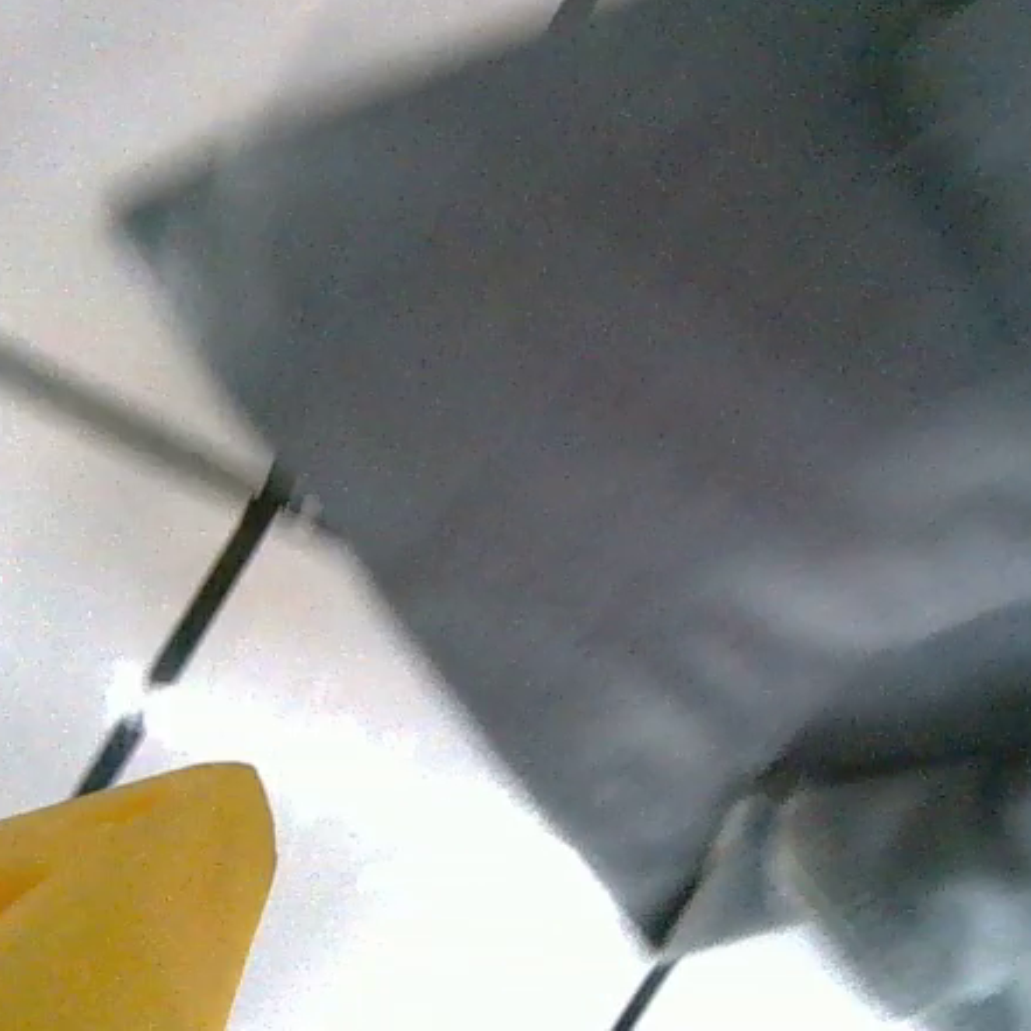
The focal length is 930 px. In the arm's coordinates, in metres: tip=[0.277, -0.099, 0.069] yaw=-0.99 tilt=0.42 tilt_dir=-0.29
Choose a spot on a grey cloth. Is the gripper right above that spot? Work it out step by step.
Grey cloth: at (740, 348)
Where the gripper would land: (545, 627)
Offset right in the image ≈ 0.032 m
Offset up in the image ≈ 0.043 m
Image right, in the arm's axes = (cos(yaw), sin(yaw)) = (cos(-0.99), sin(-0.99)) = (0.549, -0.836)
Image up, in the arm's axes = (-sin(yaw), cos(yaw)) = (0.836, 0.549)
Move = offset right × image right + offset up × image up = 0.032 × (0.549, -0.836) + 0.043 × (0.836, 0.549) = (0.054, -0.003) m
New position = tip + move = (0.277, -0.099) + (0.054, -0.003) = (0.331, -0.102) m
Distance to move = √(0.054² + (-0.003)²) = 0.054 m
Lined up (within 0.02 m)? 0.054 ≥ 0.02, so no
